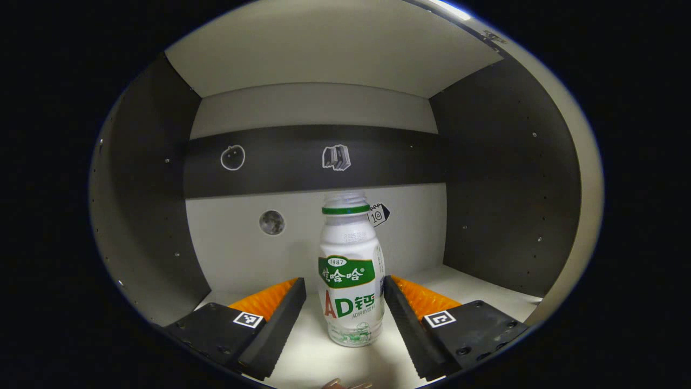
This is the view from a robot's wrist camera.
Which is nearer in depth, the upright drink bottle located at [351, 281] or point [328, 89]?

the upright drink bottle located at [351, 281]

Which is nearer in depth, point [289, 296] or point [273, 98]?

point [289, 296]

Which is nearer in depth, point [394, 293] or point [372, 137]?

point [394, 293]

